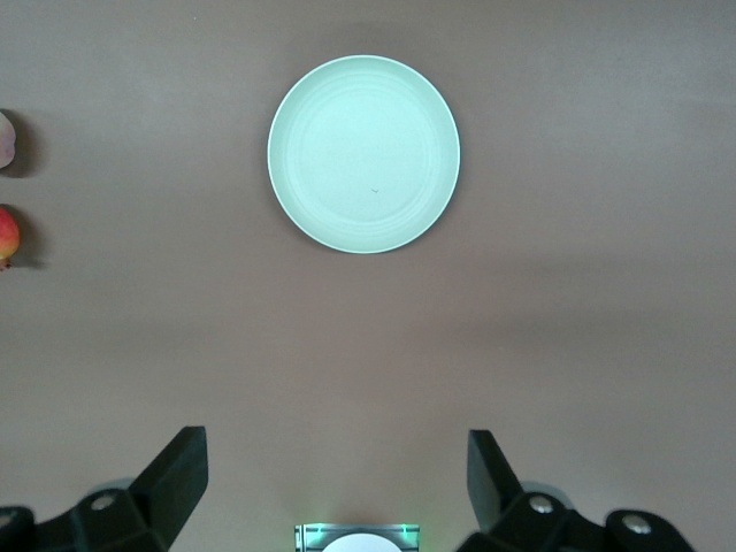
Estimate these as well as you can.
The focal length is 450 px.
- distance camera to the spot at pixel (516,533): 9 cm
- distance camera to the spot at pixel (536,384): 63 cm
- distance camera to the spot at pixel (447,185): 54 cm
